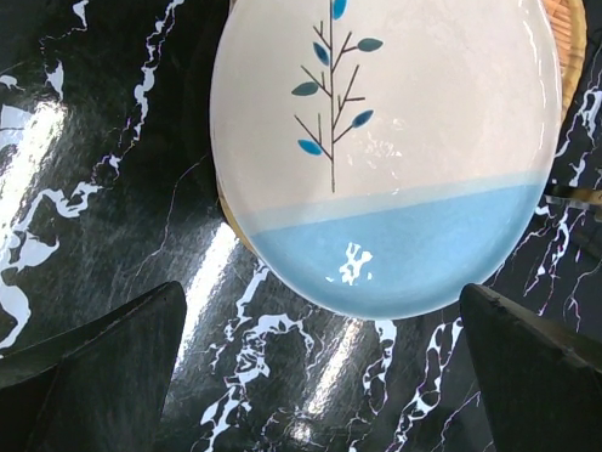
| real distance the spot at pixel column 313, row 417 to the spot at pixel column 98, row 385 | 10 inches |
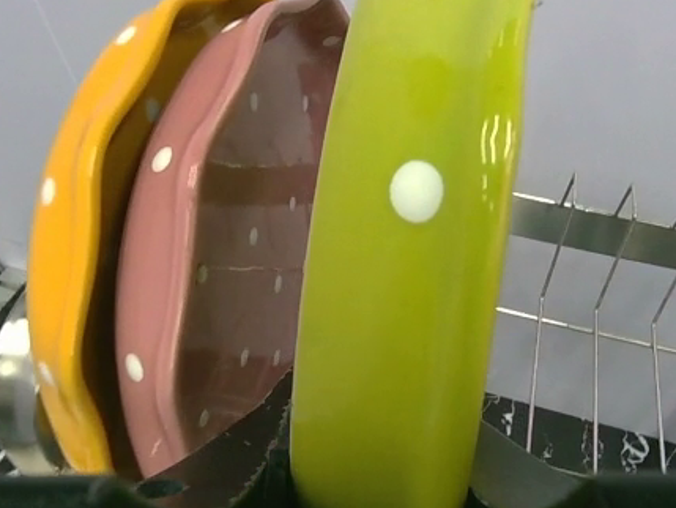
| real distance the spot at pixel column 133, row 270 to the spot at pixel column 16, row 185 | 24 inches |
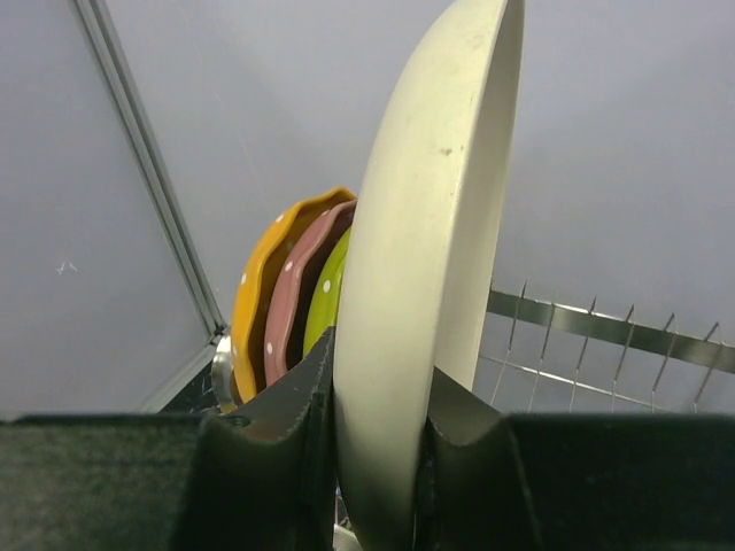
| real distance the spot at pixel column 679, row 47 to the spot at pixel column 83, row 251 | 30 inches |
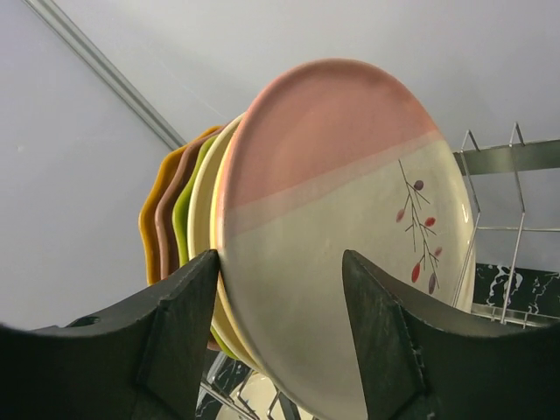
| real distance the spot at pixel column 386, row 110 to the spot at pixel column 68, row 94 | 26 inches |
